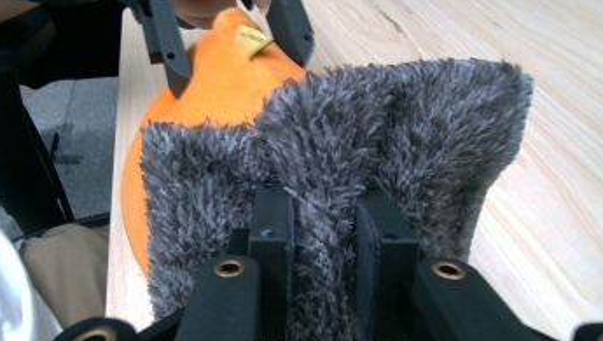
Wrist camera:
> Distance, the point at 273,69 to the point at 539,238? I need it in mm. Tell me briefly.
Looks like 166 mm.
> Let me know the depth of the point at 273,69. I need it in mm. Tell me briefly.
About 155 mm.
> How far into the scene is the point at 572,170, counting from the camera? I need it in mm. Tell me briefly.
Close to 238 mm.
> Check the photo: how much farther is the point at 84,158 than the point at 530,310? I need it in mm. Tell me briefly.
1108 mm.
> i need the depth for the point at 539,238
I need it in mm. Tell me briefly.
About 207 mm.
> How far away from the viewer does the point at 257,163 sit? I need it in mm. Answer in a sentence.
That's 90 mm.
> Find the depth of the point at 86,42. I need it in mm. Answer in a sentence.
The depth is 1210 mm.
